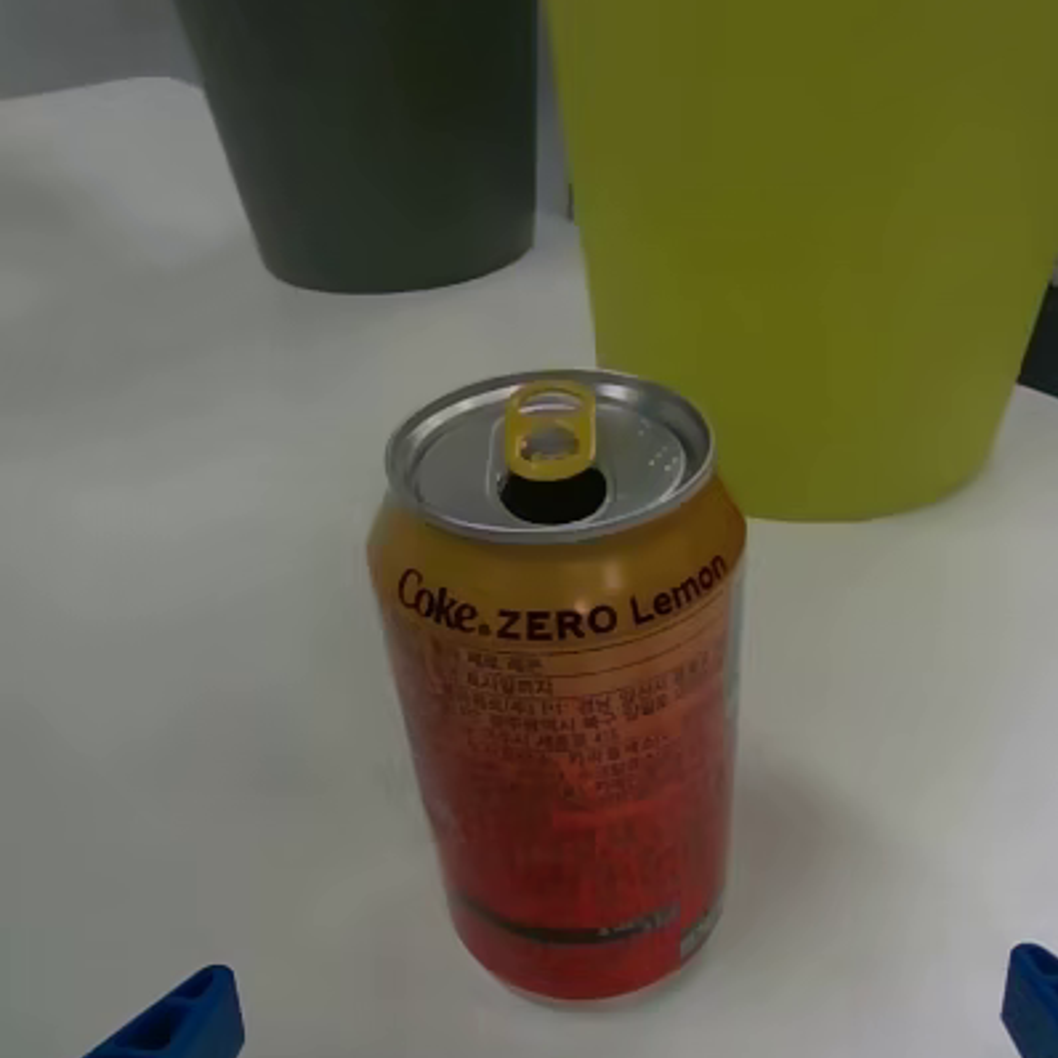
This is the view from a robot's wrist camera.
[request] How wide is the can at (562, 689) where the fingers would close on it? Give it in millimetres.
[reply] 62 mm
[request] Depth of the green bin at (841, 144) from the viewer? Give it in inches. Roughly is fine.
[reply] 12 in
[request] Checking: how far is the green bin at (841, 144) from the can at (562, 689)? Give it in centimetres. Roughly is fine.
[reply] 21 cm
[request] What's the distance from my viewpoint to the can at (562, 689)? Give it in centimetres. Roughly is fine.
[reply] 17 cm
